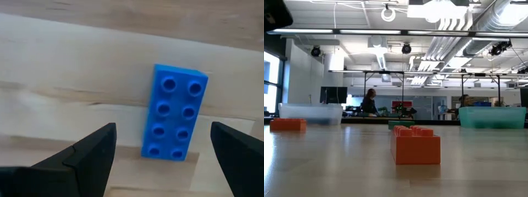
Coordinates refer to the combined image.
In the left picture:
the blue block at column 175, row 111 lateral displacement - Right 9 mm.
